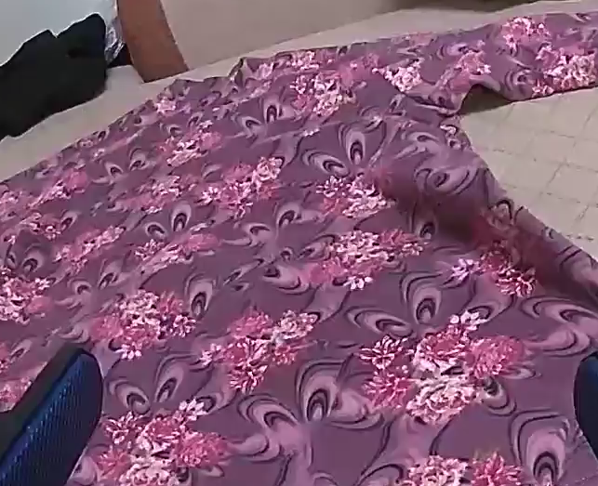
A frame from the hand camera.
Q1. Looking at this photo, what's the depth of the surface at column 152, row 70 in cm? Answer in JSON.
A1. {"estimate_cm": 81.2}

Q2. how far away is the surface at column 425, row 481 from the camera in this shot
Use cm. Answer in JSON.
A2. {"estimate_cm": 22.3}

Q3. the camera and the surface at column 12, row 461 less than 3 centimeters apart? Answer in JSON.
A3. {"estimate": false}

